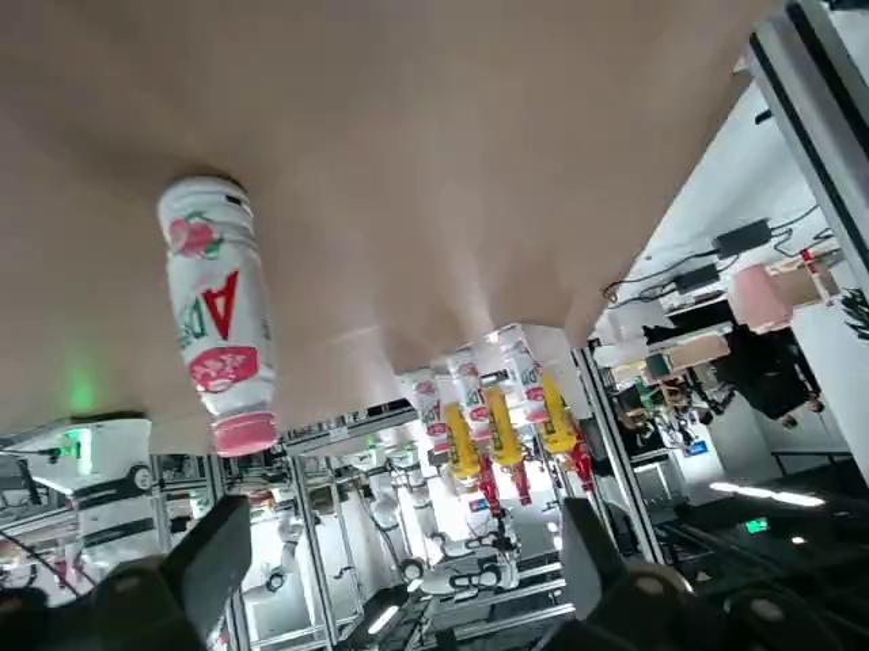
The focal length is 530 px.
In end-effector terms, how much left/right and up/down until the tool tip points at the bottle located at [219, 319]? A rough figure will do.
0.14 meters to the left / 0.03 meters up.

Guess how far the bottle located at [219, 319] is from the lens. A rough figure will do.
0.35 meters.

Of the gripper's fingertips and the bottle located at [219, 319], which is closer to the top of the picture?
The bottle located at [219, 319].

